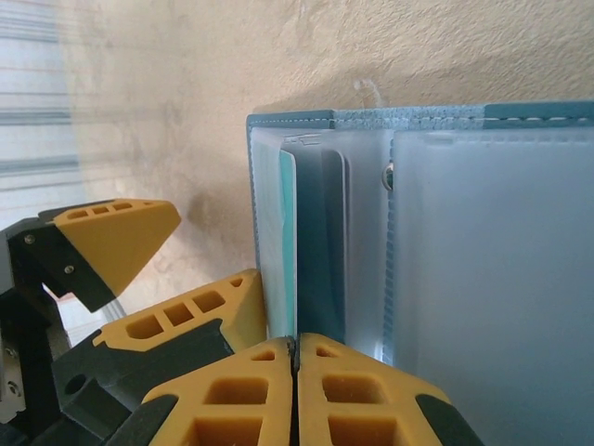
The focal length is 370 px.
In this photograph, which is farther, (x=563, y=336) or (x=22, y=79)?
(x=22, y=79)

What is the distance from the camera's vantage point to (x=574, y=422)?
69 millimetres

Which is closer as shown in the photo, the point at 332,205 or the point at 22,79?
the point at 332,205

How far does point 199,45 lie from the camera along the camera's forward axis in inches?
6.76

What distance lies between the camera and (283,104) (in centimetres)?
13.0

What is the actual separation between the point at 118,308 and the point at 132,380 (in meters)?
0.426

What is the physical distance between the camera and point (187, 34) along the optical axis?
179 mm

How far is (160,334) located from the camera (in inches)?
4.56

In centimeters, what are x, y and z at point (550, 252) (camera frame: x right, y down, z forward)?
(4.6, 0.6, 6.5)

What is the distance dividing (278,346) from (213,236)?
0.125 m

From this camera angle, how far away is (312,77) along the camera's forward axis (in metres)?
0.116

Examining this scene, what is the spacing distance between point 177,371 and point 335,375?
0.202ft

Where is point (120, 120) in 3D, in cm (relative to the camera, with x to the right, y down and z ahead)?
(-14.9, -8.6, 31.0)

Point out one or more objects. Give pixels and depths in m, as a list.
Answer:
- card (320, 232): 0.100 m

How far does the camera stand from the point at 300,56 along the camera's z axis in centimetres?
11.8

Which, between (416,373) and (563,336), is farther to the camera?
(416,373)

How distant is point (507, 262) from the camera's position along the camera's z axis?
0.231 ft

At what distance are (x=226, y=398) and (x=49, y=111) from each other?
0.632m
